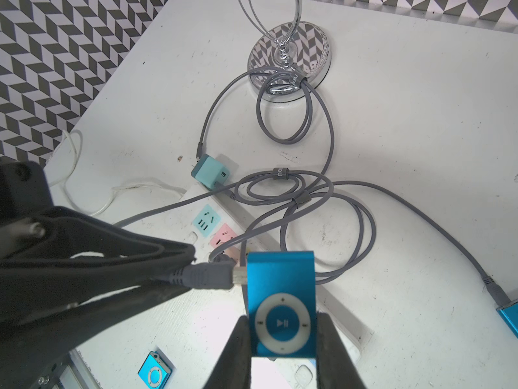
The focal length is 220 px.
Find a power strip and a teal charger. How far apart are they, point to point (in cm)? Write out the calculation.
Power strip: pixel (199, 215), depth ≈ 31.5 cm
Teal charger: pixel (211, 171), depth ≈ 33.4 cm
Offset across the image ≈ 6.3 cm
Depth offset = 33.4 - 31.5 = 1.9 cm
Straight-line distance = sqrt(offset across the image^2 + depth offset^2) = sqrt(6.3^2 + 1.9^2) = 6.6 cm
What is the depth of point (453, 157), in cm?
27.8
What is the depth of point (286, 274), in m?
0.10
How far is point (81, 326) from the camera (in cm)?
7.9
